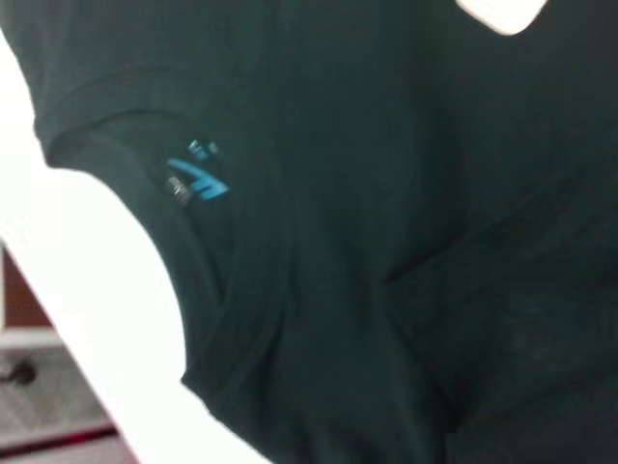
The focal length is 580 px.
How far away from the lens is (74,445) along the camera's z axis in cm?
61.5

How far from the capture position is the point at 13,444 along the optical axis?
1.840 ft

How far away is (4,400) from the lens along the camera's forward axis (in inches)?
59.04

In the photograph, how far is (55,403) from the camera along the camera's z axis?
1.42m

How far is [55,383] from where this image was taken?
143.3 cm

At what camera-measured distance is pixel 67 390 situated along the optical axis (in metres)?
1.41

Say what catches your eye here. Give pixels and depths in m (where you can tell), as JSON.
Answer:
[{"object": "floor", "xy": [39, 407], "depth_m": 1.440}, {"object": "blue neck label", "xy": [198, 178]}]
